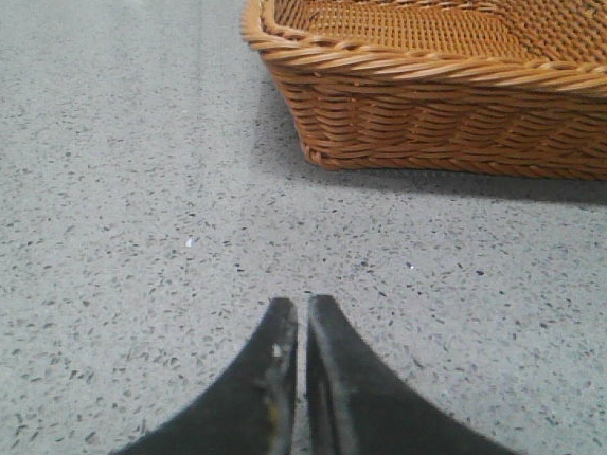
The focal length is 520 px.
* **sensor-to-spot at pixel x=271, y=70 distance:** 21.5 cm
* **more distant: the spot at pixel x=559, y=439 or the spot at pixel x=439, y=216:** The spot at pixel x=439, y=216
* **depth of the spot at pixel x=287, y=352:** 8.6 cm
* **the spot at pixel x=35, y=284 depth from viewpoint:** 18.0 cm
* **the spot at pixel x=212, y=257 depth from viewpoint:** 19.8 cm
